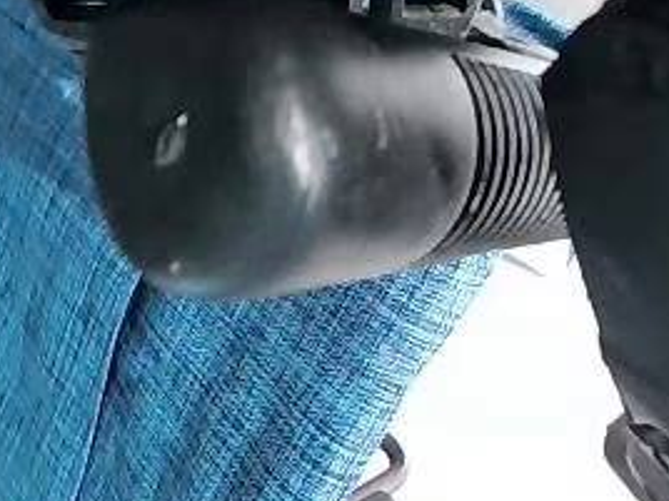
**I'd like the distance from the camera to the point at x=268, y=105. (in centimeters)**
Around 7.6cm.

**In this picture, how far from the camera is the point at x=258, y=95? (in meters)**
It's about 0.076m away.

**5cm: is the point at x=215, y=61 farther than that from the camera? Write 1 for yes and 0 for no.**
1

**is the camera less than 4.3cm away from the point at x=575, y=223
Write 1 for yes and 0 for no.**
0

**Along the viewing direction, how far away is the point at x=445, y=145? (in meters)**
Approximately 0.096m.

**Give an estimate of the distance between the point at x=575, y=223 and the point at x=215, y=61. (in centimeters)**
4.4cm or so.

